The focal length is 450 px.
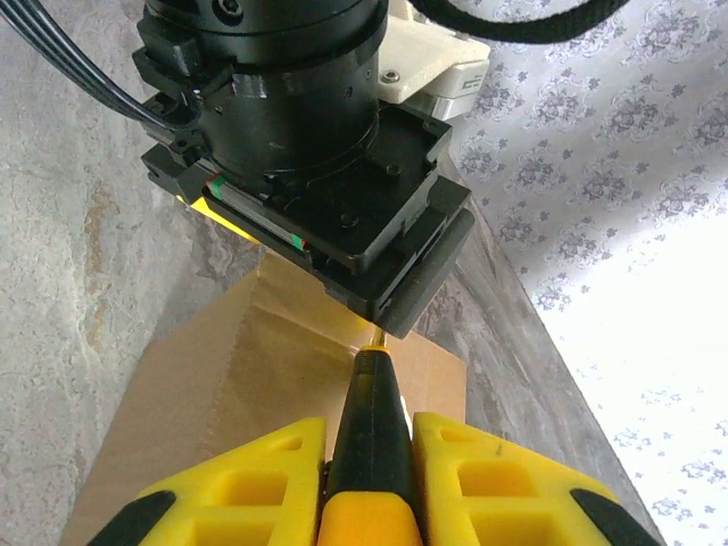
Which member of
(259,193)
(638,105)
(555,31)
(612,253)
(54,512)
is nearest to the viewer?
(555,31)

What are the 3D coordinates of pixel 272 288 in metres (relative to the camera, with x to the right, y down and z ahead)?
(-0.038, 0.006, 0.181)

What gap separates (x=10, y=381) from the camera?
0.248 metres

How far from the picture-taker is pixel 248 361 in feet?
0.535

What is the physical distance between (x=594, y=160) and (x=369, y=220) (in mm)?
533

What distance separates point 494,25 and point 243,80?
0.058 meters

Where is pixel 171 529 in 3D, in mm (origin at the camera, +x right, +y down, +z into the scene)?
(-23, 31, 53)

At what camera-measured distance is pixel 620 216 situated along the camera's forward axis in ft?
1.831

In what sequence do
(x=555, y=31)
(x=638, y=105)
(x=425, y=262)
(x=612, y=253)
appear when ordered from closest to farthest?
(x=555, y=31)
(x=425, y=262)
(x=638, y=105)
(x=612, y=253)

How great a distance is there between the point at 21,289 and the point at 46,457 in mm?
100

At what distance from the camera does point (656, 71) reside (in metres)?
0.489

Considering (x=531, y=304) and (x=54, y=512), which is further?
(x=531, y=304)

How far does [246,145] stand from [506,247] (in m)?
0.595

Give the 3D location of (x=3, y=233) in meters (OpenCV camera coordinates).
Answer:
(-0.223, -0.025, 0.271)

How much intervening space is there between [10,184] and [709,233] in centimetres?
66.5

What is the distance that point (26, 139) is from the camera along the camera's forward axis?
29.9 cm

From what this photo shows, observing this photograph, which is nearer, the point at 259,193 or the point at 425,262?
the point at 259,193

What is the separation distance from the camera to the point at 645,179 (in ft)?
1.733

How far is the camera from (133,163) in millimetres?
342

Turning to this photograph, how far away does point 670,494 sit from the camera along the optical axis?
2.081 feet

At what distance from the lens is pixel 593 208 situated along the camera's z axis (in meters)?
0.574

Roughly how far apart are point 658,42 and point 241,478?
60.4 cm

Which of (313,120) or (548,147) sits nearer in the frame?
(313,120)
